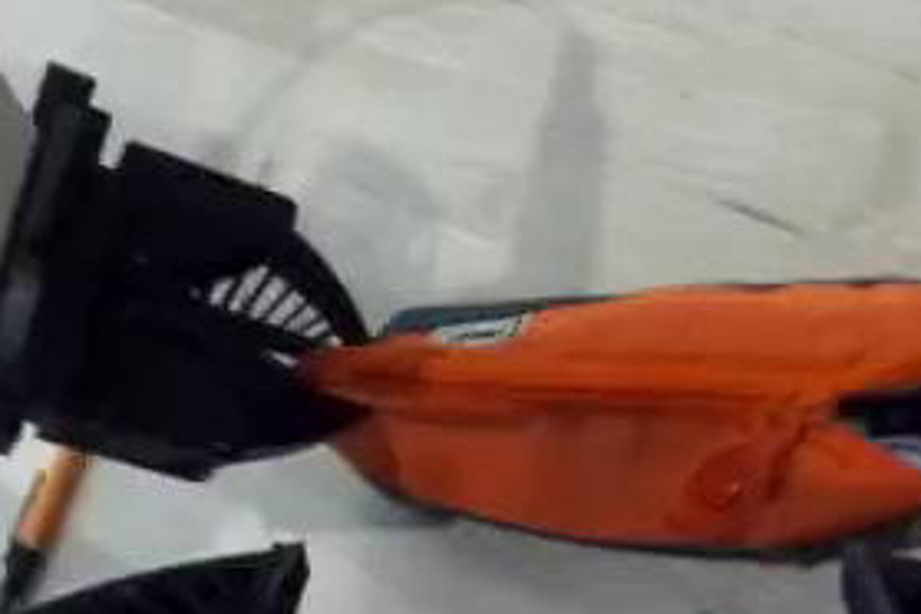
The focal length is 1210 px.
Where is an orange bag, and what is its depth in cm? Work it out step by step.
Location: (618, 417)
Edge pixels: (660, 293), (665, 547)
Apparent size = √((665 − 660)² + (547 − 293)²) = 254 px
Actual size ≈ 7.9 cm
Distance = focal length × actual size ÷ apparent size = 1210 × 7.9 ÷ 254 = 37.6 cm
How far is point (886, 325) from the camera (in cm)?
33.8
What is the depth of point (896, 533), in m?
0.39
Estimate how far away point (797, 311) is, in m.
0.35
